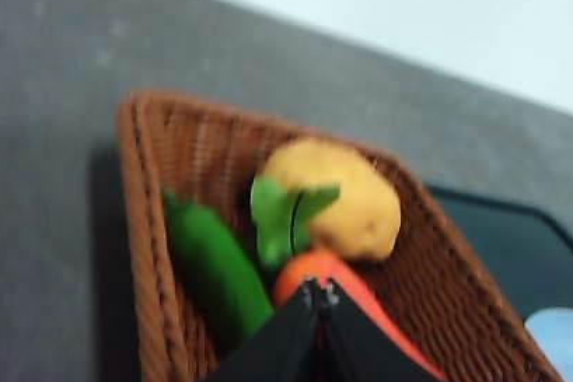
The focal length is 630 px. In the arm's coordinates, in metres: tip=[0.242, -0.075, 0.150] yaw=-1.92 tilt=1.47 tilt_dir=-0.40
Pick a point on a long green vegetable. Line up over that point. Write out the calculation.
Long green vegetable: at (215, 269)
Spot straight below the gripper: below the picture
Offset right in the picture ≈ -0.006 m
Offset up in the picture ≈ 0.129 m
Picture right, in the arm's axes = (cos(yaw), sin(yaw)) = (cos(-1.92), sin(-1.92)) = (-0.342, -0.940)
Picture up, in the arm's axes = (-sin(yaw), cos(yaw)) = (0.940, -0.342)
Move = offset right × picture right + offset up × picture up = -0.006 × (-0.342, -0.940) + 0.129 × (0.940, -0.342) = (0.123, -0.038) m
New position = tip + move = (0.242, -0.075) + (0.123, -0.038) = (0.365, -0.113) m
Length of the move = √(0.123² + (-0.038)²) = 0.129 m
Lined up to begin with (within 0.02 m)? 0.129 ≥ 0.02, so no
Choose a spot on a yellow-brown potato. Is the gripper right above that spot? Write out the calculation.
Yellow-brown potato: at (343, 200)
Spot straight below the gripper: below the picture
Offset right in the picture ≈ 0.047 m
Offset up in the picture ≈ 0.190 m
Picture right, in the arm's axes = (cos(yaw), sin(yaw)) = (cos(-1.92), sin(-1.92)) = (-0.342, -0.940)
Picture up, in the arm's axes = (-sin(yaw), cos(yaw)) = (0.940, -0.342)
Move = offset right × picture right + offset up × picture up = 0.047 × (-0.342, -0.940) + 0.190 × (0.940, -0.342) = (0.163, -0.109) m
New position = tip + move = (0.242, -0.075) + (0.163, -0.109) = (0.405, -0.184) m
Length of the move = √(0.163² + (-0.109)²) = 0.196 m
Lined up (within 0.02 m)? 0.196 ≥ 0.02, so no
